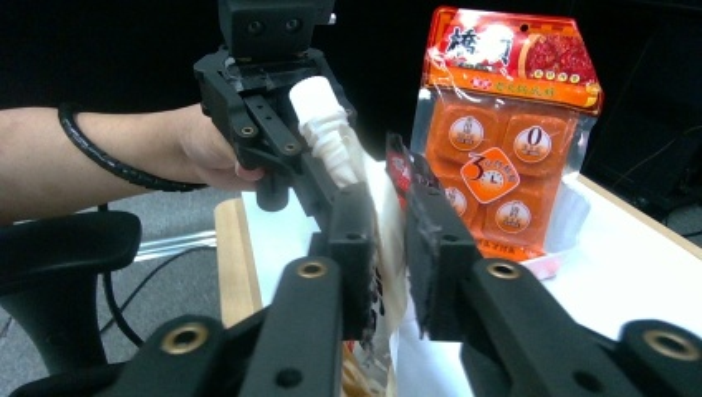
### How far is the small white cap from where the picture was taken, in centimetres?
13.9 cm.

### Tell me how wide the small white cap is. Measure in centimetres.
1.6 cm, roughly.

